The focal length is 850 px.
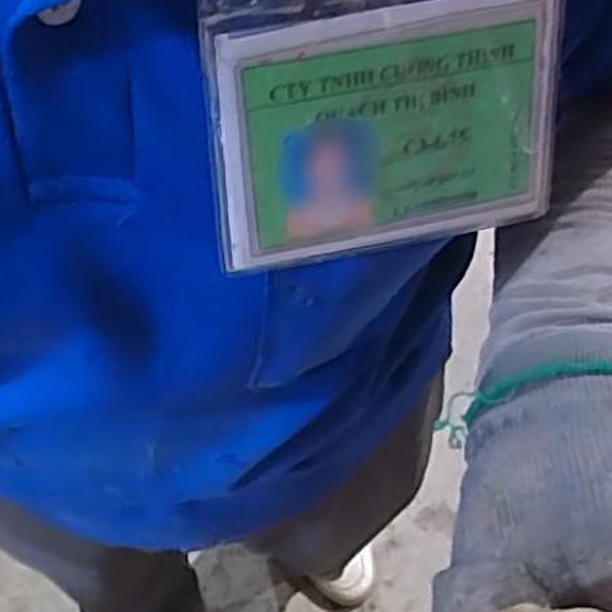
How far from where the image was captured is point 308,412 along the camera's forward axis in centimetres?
34.4

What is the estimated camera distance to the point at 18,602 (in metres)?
1.224

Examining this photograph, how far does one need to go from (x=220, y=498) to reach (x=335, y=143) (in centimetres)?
19.3

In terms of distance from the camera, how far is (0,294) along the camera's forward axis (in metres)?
0.236

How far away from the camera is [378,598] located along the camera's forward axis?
1.223 meters

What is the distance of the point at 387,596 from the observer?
1220mm

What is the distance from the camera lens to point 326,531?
1.631 ft

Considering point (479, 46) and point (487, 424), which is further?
point (487, 424)

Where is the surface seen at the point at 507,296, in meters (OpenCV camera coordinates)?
(0.069, -0.003, 0.297)

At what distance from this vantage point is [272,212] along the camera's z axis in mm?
229

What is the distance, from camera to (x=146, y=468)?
13.49 inches

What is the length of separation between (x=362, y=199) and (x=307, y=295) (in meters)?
0.034

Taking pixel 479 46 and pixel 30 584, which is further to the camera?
pixel 30 584

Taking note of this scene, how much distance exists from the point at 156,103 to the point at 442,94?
0.251ft

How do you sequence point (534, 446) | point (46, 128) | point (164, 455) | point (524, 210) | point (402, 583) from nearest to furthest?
point (46, 128), point (534, 446), point (524, 210), point (164, 455), point (402, 583)

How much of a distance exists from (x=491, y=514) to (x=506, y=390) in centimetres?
4.0

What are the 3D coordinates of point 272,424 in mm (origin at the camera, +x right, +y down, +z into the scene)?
(-14, 47, 343)

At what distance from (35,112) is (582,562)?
0.569 ft

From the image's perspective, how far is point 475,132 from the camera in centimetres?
23.7

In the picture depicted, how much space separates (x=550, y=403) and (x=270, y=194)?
97 mm

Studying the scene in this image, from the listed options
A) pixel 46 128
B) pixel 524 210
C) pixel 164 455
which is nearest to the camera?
pixel 46 128

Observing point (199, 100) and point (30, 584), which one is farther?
point (30, 584)

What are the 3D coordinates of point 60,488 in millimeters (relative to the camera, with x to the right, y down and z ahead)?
(-104, 78, 361)
